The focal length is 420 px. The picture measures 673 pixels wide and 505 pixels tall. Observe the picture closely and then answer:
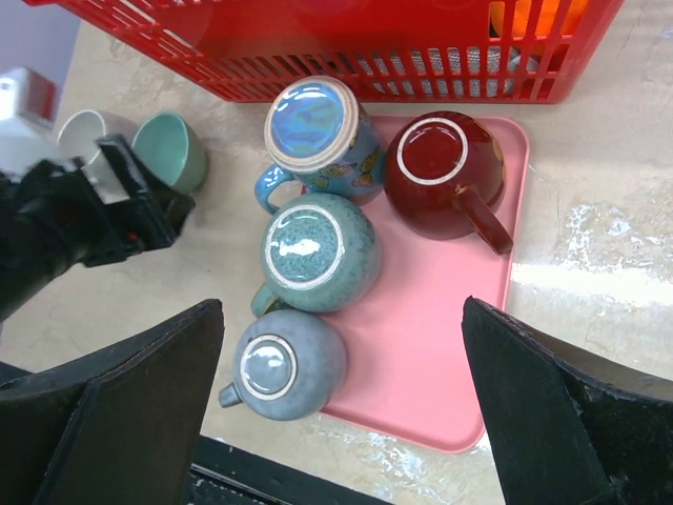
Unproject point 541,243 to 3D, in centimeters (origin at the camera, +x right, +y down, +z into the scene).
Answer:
(17.3, -1.4, 36.3)

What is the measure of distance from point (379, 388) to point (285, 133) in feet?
0.805

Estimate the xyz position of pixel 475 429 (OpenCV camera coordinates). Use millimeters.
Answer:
(113, 148, 356)

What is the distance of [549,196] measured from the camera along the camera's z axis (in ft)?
1.202

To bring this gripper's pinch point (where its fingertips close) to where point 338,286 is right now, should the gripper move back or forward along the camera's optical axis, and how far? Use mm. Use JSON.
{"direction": "forward", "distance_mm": 190}

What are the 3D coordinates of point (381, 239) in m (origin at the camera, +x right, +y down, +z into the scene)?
(0.036, -0.019, 0.413)

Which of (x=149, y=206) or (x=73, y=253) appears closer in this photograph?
(x=73, y=253)

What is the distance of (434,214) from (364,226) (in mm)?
59

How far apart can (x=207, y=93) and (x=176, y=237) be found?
0.813 feet

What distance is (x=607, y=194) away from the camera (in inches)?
13.80

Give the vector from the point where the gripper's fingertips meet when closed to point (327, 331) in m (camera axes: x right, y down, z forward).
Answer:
(-0.014, 0.046, 0.213)

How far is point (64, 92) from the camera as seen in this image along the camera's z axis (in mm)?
632

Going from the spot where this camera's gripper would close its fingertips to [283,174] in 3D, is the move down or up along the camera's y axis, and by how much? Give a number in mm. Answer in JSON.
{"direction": "up", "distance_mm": 90}

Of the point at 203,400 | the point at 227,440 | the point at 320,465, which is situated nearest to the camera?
the point at 203,400

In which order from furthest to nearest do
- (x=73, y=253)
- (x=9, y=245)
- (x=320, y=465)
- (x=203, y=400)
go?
(x=320, y=465)
(x=73, y=253)
(x=9, y=245)
(x=203, y=400)

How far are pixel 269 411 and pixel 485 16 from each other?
1.073 ft

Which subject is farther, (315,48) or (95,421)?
(315,48)

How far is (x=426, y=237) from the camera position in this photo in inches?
15.40

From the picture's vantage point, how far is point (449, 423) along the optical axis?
0.365 metres

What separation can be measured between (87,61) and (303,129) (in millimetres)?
503

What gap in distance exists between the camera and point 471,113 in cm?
40.0

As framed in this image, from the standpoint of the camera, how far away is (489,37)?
28.7cm

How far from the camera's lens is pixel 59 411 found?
2.56 inches

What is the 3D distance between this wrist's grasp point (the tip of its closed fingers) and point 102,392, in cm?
8.6

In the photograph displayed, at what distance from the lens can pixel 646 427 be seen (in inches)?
2.29

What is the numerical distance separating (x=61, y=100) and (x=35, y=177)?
431 millimetres

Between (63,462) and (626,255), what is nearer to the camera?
(63,462)
